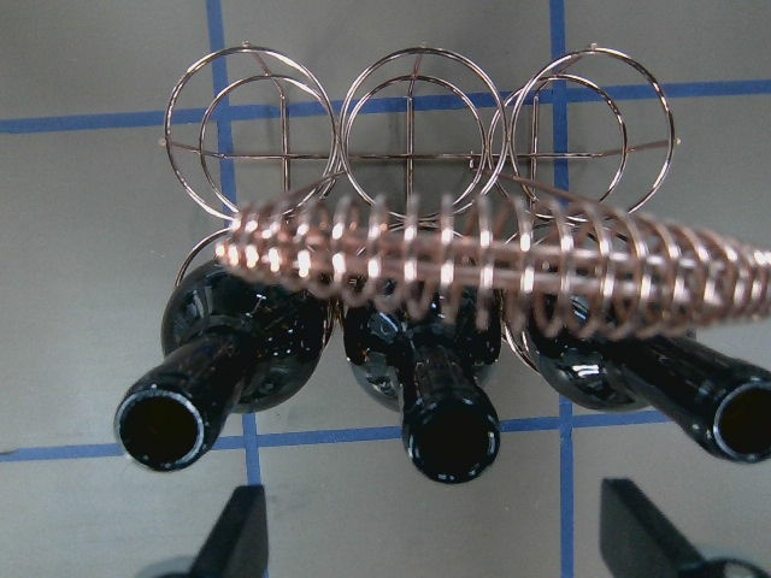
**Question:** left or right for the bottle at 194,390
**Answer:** left

